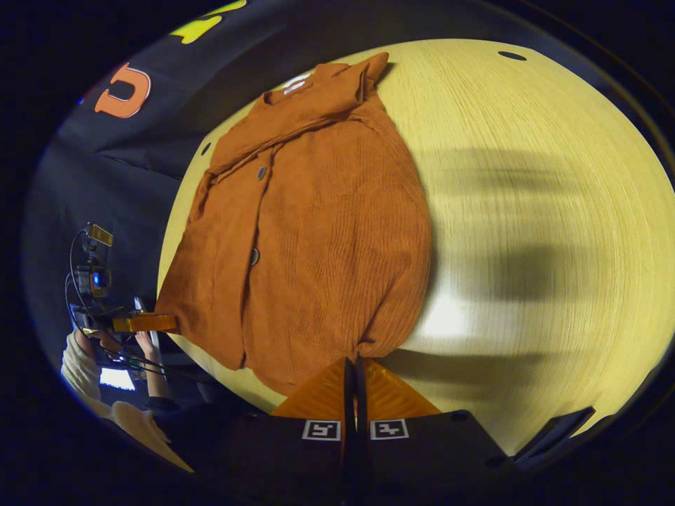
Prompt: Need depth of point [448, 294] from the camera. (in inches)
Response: 5.5 in.

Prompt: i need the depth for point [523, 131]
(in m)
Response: 0.119 m.

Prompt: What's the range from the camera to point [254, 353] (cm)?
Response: 22.0 cm.

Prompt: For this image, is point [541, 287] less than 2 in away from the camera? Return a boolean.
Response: False

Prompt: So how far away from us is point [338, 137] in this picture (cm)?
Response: 22.7 cm.

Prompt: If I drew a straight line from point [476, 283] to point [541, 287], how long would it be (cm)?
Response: 5.0 cm.

